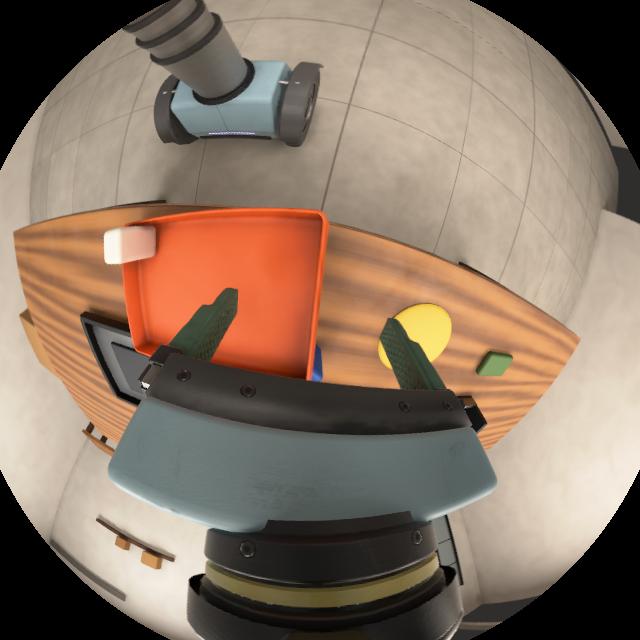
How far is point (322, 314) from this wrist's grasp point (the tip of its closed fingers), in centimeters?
8.6

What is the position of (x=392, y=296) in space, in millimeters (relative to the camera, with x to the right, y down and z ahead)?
(82, -27, 230)

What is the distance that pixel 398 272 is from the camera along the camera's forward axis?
0.216 metres

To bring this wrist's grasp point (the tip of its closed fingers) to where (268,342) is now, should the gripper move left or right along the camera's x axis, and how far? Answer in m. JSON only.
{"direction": "left", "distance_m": 0.043}

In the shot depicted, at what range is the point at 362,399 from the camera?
6.4cm

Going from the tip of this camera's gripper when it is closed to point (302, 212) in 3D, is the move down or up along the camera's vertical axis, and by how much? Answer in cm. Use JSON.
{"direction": "up", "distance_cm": 6.9}

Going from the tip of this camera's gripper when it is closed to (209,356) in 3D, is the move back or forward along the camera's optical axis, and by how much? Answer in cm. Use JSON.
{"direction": "back", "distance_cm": 5.4}

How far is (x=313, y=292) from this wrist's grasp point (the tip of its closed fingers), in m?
0.029

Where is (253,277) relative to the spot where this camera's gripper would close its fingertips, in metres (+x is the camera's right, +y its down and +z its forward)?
(-0.053, -0.033, 0.023)

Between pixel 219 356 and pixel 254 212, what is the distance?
0.148m

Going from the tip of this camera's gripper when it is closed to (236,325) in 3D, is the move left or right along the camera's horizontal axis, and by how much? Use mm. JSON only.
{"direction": "left", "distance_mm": 75}

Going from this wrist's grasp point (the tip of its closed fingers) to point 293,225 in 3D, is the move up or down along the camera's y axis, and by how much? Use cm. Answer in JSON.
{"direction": "up", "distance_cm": 7.2}

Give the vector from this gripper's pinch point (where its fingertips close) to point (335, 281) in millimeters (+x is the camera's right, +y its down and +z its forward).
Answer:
(21, -37, 67)

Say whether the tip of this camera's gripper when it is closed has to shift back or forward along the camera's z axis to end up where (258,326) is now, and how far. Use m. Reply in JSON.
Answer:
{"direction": "forward", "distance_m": 0.037}

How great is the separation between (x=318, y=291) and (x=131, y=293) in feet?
0.715

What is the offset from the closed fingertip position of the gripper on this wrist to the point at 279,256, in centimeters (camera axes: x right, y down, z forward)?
(-2.9, -4.9, 1.5)

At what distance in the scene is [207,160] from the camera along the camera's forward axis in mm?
676

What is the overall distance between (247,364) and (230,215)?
142mm

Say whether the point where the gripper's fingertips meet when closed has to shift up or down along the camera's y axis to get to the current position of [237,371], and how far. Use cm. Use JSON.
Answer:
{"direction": "down", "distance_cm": 2.0}

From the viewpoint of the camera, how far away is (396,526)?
0.026 m
